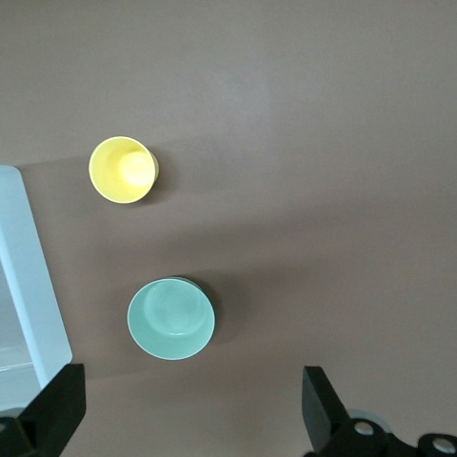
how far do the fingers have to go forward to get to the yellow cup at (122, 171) 35.3cm
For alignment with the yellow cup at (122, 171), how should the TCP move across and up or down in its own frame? Left by 12.3cm, then up by 11.5cm
